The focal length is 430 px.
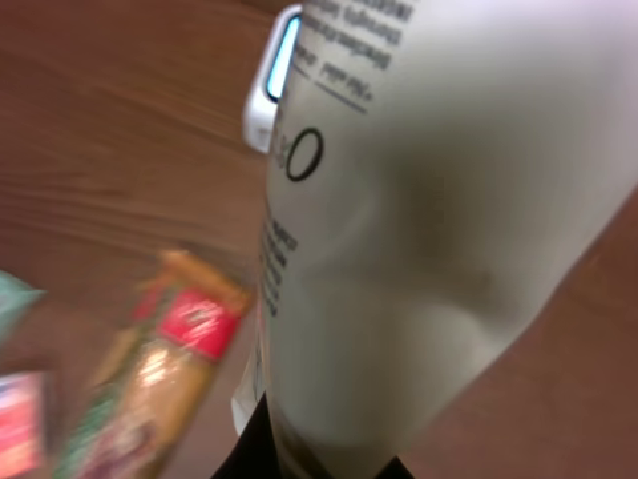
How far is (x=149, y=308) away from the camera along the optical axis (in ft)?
1.210

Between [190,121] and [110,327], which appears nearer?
[110,327]

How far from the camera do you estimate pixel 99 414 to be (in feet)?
1.120

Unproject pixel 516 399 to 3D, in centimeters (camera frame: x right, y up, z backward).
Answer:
(18.1, -14.7, -39.3)

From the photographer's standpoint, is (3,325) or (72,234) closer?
(3,325)

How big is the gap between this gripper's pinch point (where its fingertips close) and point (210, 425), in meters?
0.321

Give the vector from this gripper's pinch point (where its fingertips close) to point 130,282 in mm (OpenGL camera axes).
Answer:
(-176, -6, -307)

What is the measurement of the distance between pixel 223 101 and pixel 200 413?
1.012 ft

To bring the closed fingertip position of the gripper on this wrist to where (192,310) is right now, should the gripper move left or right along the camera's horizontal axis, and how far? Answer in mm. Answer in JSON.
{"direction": "left", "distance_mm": 107}

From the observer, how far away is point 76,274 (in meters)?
0.401

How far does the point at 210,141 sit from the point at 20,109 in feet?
0.653

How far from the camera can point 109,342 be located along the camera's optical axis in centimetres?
38.7

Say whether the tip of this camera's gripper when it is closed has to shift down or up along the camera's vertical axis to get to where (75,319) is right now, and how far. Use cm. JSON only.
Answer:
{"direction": "down", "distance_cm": 3.9}

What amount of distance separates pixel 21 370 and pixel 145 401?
127 mm

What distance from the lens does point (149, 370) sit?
0.351 m

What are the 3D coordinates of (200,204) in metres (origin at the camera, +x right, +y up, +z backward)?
(-0.117, 0.035, -0.426)

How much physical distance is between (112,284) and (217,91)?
0.225m

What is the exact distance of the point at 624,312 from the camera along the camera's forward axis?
0.421 metres

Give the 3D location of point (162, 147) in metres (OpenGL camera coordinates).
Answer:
(-0.159, 0.094, -0.440)

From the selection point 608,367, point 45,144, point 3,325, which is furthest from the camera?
point 45,144

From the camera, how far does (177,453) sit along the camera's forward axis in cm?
36.7

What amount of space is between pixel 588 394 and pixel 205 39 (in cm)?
53.2

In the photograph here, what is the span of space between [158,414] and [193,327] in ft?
0.236

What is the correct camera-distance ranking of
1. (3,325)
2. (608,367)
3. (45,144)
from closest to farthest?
(3,325), (608,367), (45,144)

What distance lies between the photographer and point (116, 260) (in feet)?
1.336

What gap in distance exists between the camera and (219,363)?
388mm

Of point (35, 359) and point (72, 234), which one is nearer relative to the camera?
point (35, 359)
